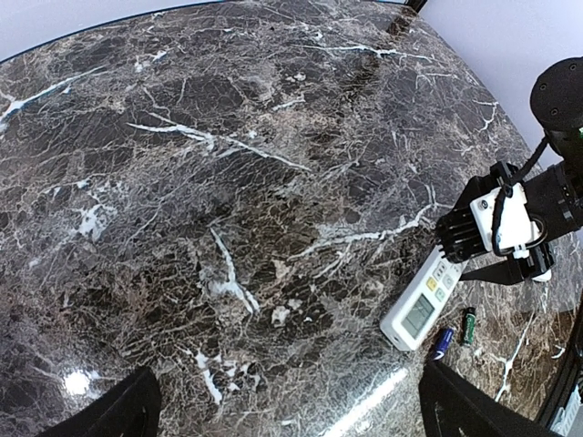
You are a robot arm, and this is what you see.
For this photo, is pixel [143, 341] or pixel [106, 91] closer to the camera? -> pixel [143, 341]
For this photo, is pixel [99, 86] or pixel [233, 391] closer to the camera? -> pixel [233, 391]
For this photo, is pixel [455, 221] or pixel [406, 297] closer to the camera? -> pixel [455, 221]
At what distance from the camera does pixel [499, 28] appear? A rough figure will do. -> 0.49m
